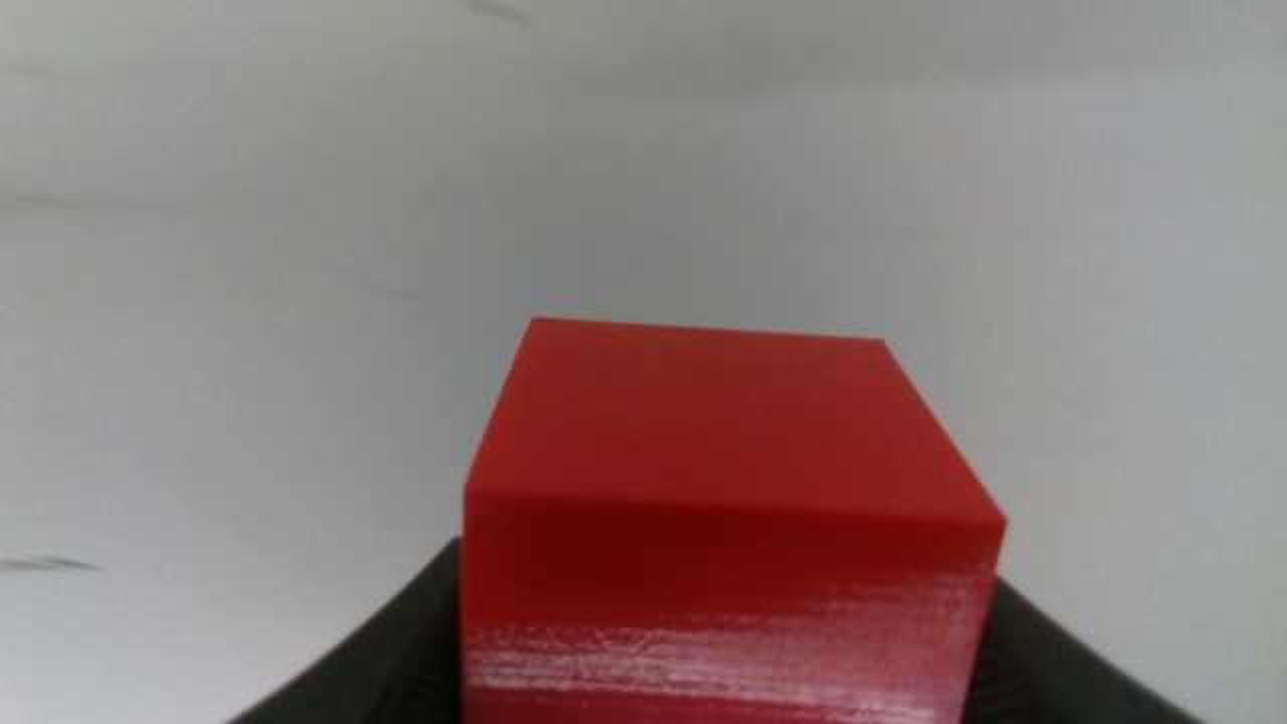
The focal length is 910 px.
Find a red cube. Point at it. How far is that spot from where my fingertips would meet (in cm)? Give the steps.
Where the fingertips would meet: pixel (686, 611), depth ≈ 11.9 cm
Red cube: pixel (726, 501), depth ≈ 8.4 cm
Forward = object depth - fingertip depth = 8.4 - 11.9 = -3.5 cm
Right of the fingertips ≈ 0.2 cm
Down from the fingertips ≈ -2.0 cm
Distance = √(forward² + right² + down²) = √((-3.5)² + 0.2² + (-2.0)²) = 4.0 cm
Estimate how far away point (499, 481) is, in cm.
8.4
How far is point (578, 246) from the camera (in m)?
0.208
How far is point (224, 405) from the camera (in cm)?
21.5
